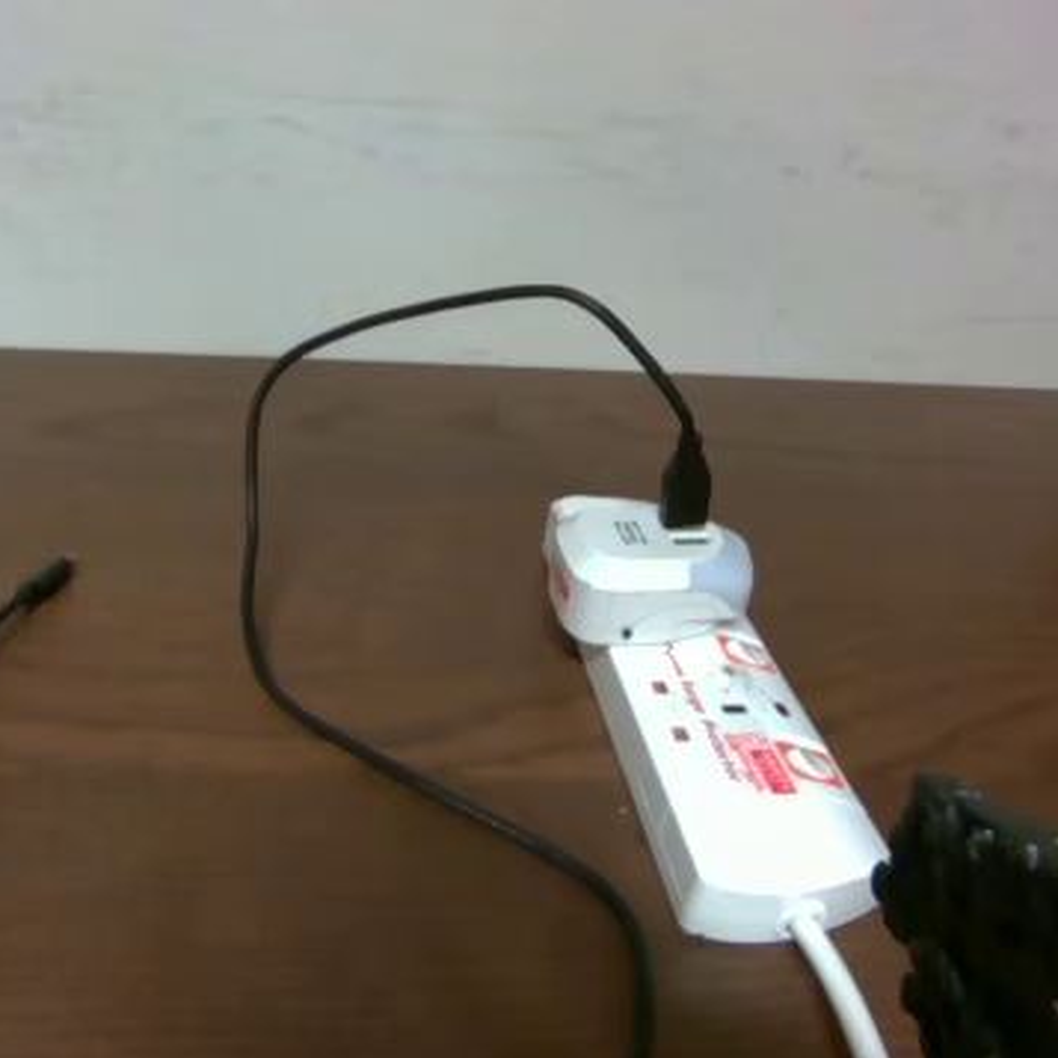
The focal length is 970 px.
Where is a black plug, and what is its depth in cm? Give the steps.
Position in the image: (689, 478)
Edge pixels: (686, 431), (686, 526)
Apparent size = 526 - 431 = 95 px
Real size: about 3.5 cm
Distance = focal length * real size / apparent size = 970 * 3.5 / 95 = 35.7 cm
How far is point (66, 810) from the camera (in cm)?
29.9
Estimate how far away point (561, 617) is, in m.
0.356
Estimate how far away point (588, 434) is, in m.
0.539
